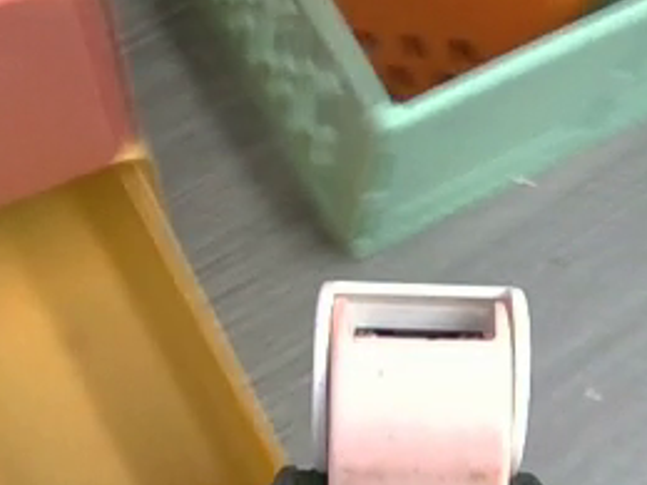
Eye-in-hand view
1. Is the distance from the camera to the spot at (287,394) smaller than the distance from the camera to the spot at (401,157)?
Nope.
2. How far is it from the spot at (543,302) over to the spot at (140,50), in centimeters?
I get 15.0 cm.
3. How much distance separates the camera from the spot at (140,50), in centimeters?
32.7 cm or so.
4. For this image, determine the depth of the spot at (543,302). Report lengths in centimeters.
Its depth is about 30.3 cm.
